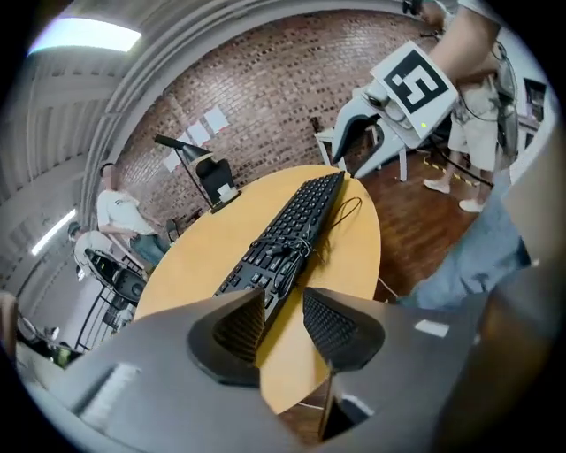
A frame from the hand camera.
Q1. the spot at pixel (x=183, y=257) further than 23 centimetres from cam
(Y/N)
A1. Y

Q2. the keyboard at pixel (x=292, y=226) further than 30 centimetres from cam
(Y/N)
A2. N

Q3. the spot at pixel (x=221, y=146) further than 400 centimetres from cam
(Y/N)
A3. N

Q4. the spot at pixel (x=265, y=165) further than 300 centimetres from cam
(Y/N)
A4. N

